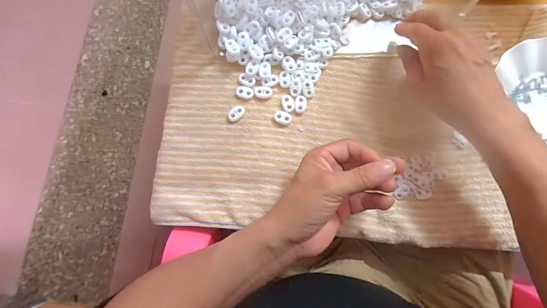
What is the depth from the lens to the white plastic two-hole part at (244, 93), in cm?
37.2
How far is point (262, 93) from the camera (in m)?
0.37
